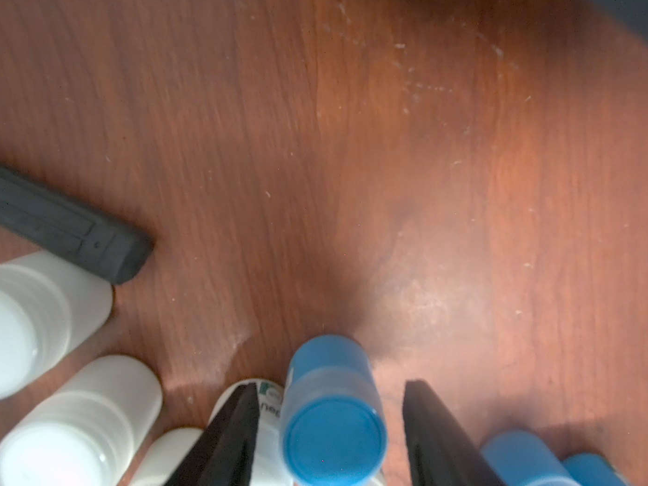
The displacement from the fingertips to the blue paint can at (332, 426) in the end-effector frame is 0 millimetres to the left, 5 millimetres down and 6 millimetres back.
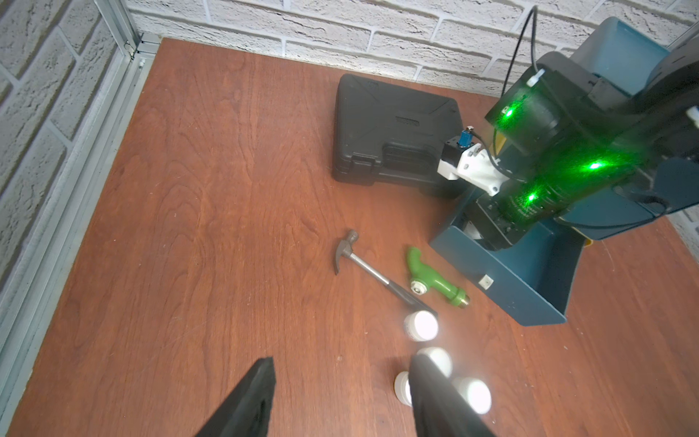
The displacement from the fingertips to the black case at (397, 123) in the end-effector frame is 87 millimetres to the right, 45 millimetres up and 368 millimetres forward.
